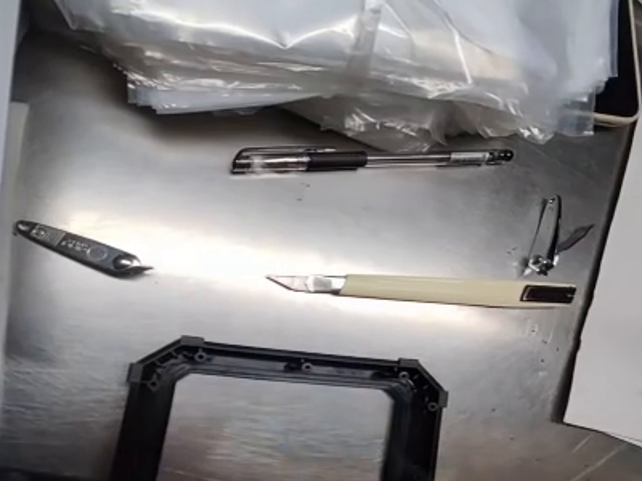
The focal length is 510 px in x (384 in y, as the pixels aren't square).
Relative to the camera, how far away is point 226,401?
0.211 m

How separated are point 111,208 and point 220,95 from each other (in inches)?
3.08

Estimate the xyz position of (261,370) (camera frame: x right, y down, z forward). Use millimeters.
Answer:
(-26, 77, 217)

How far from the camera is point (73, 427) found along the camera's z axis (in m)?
0.188

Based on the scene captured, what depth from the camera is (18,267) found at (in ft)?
0.659

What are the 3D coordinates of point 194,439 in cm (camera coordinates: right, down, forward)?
(-5.4, 11.4, 20.3)

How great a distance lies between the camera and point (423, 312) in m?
0.252

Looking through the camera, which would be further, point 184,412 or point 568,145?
point 568,145

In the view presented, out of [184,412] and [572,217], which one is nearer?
[184,412]

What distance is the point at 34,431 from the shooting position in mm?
184

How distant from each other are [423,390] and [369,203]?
0.123 m

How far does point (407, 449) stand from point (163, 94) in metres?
0.231

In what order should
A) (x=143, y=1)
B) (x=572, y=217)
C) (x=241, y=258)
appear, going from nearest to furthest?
(x=143, y=1) → (x=241, y=258) → (x=572, y=217)

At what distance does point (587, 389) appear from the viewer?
26.7cm

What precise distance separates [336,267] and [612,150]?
0.197 metres

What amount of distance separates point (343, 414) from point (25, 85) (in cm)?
25.4

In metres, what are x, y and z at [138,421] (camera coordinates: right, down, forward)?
(-0.073, 0.096, 0.187)

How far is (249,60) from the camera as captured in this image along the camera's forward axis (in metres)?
0.203

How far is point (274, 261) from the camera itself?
0.234 metres

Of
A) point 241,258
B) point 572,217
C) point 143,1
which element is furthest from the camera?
point 572,217

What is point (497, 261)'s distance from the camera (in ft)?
0.913

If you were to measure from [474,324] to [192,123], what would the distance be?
0.193 metres
